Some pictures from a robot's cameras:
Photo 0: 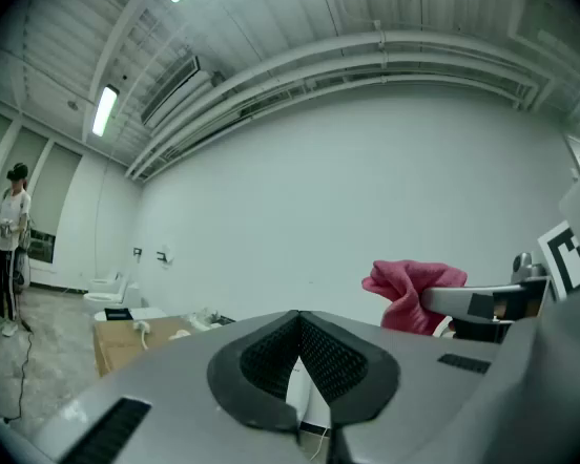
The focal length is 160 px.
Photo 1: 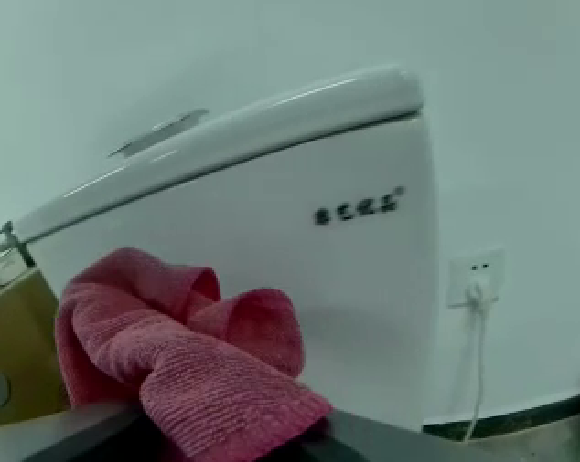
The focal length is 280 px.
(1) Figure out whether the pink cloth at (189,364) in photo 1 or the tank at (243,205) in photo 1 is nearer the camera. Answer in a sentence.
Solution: The pink cloth sits closer.
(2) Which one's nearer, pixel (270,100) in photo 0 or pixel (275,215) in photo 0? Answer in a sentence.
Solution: That's pixel (275,215) in photo 0.
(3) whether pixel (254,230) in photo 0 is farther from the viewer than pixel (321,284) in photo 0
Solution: yes
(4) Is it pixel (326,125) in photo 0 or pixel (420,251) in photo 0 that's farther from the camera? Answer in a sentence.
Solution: That's pixel (326,125) in photo 0.
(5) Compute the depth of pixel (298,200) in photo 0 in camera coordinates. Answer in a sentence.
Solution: I'd estimate 40.2 in.
